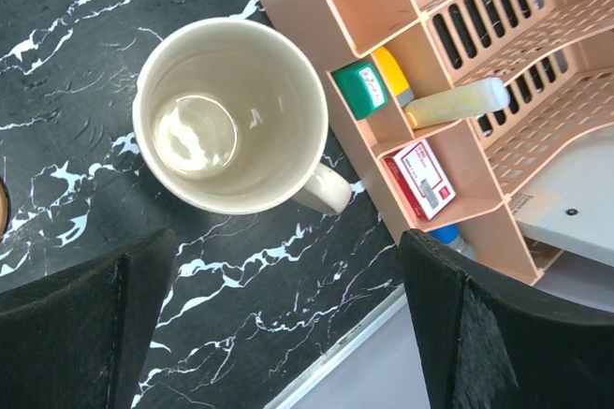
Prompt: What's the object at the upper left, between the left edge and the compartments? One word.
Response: Mug

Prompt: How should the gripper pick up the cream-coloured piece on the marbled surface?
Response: Grip it gently by the handle or across the rim wall, and keep it level so it doesn't slip or chip.

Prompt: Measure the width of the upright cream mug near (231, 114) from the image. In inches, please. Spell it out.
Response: four inches

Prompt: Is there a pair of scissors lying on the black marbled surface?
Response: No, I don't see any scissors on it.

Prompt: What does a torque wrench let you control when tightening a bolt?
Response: How much torque is applied

